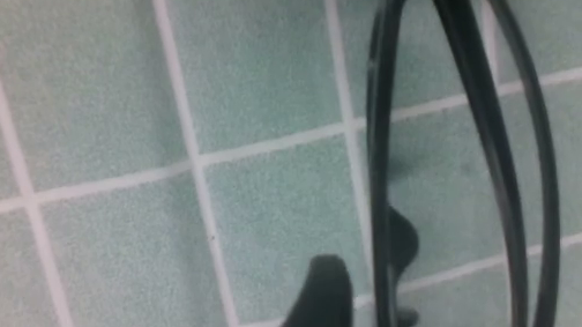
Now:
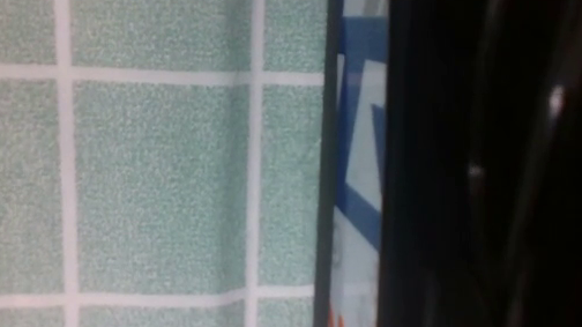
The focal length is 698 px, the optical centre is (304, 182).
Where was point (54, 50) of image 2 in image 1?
out of view
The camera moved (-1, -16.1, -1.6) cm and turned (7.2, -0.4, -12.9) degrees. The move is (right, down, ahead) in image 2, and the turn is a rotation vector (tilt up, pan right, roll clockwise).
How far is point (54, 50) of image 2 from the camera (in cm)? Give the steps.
Match in image 1: out of view, so can't triangulate
Depth by eye ≈ 14.7 cm
